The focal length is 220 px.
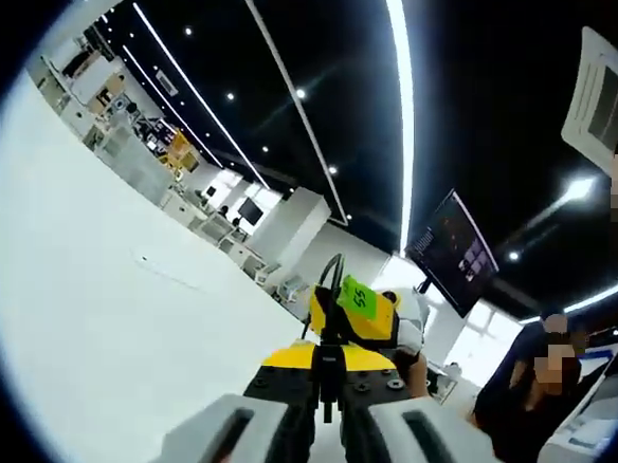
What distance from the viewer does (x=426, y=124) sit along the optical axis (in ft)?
6.770

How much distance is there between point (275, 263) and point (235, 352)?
11.254 ft

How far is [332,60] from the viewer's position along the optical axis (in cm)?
206.3

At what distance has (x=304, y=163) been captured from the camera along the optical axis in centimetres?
447.6

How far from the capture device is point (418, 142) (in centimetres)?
236.5

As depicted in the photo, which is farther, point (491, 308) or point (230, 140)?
point (230, 140)

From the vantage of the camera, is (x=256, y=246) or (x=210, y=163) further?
(x=210, y=163)

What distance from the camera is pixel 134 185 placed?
3.499ft

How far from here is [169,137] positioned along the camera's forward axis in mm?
4036

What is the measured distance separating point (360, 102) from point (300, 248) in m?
3.269

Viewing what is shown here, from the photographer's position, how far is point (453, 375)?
311.3 centimetres

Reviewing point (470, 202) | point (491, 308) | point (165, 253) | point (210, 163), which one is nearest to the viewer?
point (165, 253)

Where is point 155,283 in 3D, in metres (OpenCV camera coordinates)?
(-0.258, 0.084, 0.300)

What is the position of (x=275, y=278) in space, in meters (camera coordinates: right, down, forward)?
(-0.692, 0.965, 4.510)

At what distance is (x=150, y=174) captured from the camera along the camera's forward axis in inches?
45.08

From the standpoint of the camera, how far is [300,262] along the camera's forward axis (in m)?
5.973

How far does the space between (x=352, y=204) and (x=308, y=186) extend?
1.197 metres

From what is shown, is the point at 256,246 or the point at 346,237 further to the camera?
the point at 346,237

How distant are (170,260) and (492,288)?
529.2 centimetres

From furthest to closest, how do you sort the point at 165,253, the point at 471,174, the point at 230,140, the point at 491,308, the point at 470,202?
the point at 230,140 > the point at 491,308 > the point at 470,202 > the point at 471,174 > the point at 165,253

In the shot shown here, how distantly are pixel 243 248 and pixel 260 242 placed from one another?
4.966 feet

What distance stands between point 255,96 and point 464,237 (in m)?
4.007

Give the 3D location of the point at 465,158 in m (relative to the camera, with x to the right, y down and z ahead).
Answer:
(1.803, -0.879, 2.042)
